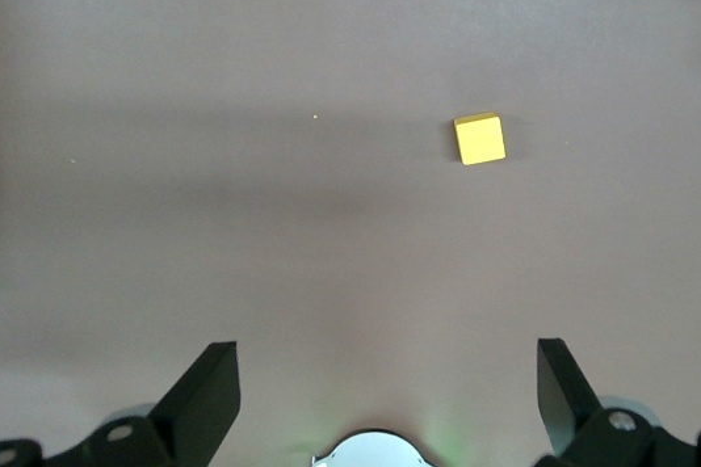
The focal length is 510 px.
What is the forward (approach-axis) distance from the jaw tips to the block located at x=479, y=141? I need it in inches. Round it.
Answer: 17in in the pointing direction.
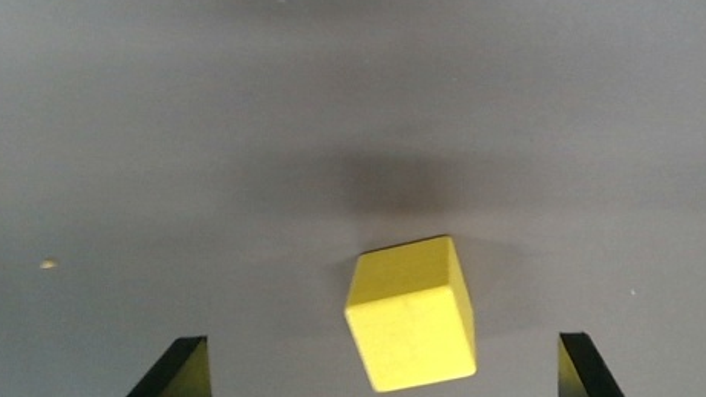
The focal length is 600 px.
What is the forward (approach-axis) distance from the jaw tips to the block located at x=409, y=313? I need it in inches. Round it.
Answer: 4in in the pointing direction.
